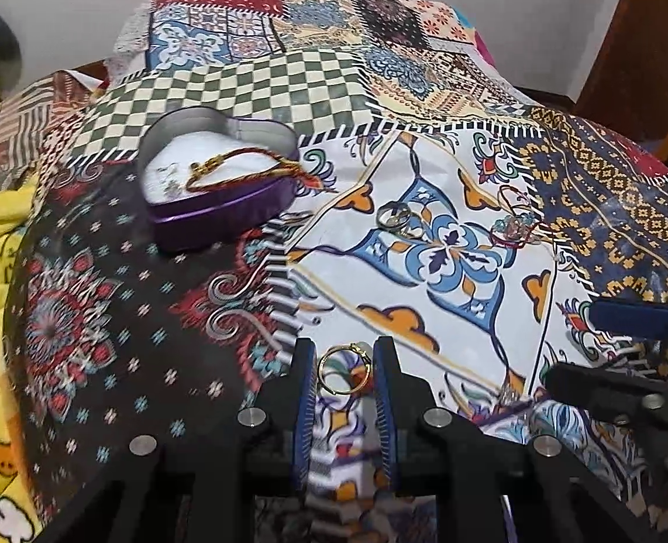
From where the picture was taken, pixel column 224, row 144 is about 21.1 centimeters away.
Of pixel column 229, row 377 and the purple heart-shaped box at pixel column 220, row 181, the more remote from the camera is the purple heart-shaped box at pixel column 220, row 181.
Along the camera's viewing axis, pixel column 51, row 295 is 16.2 centimeters out.
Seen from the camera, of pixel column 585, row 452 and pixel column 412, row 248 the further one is pixel column 412, row 248.
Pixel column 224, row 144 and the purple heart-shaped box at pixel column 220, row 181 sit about 5.6 centimeters from each other.
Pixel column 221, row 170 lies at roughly 19.0 centimeters from the camera.
